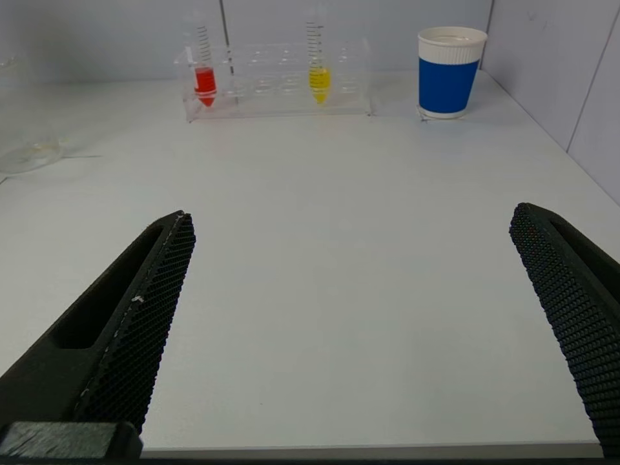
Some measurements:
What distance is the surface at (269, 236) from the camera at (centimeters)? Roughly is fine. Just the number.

35

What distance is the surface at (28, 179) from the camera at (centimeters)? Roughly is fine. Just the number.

45

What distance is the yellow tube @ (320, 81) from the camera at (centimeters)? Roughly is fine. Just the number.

52

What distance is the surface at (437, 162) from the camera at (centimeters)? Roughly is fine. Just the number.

43

